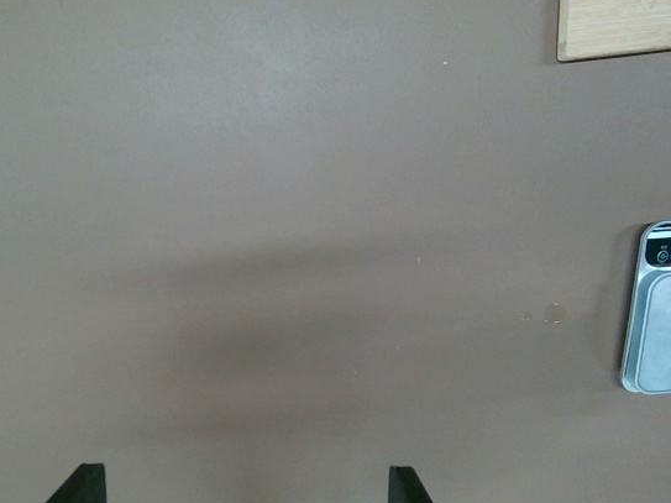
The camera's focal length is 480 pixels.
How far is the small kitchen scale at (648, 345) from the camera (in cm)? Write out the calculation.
Actual span ≈ 19.0 cm
Opposite edges: (646, 229), (646, 393)
Apparent span = 393 − 229 = 164 px
Depth = focal length × actual span ÷ apparent span = 480 × 19.0 ÷ 164 = 55.6 cm
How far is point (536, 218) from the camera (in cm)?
52.2
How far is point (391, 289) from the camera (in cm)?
54.3
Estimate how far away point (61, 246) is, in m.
0.523
